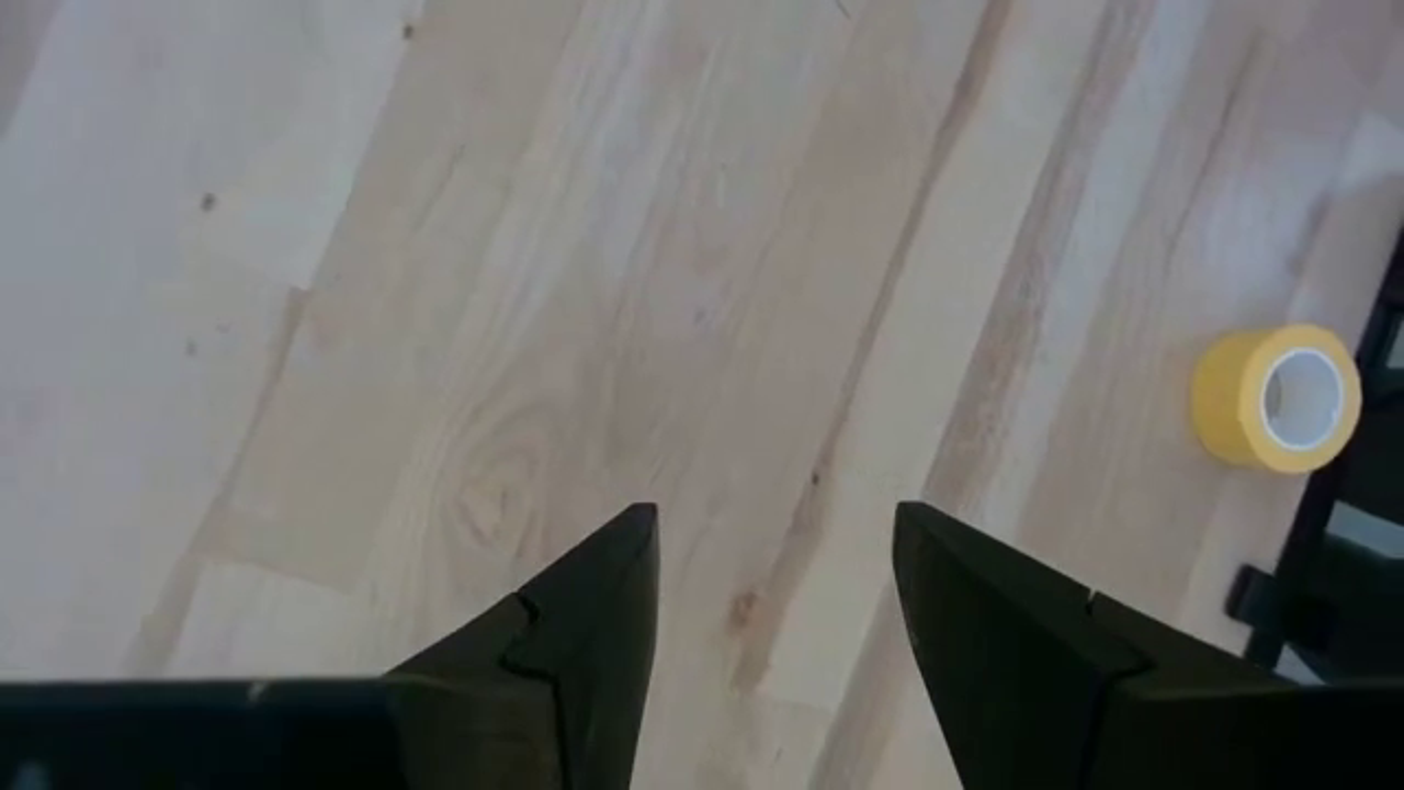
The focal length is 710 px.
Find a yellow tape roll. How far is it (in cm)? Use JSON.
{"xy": [1275, 402], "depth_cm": 29.6}
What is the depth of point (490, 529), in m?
0.251
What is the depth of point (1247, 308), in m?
0.313
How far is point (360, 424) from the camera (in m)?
0.240
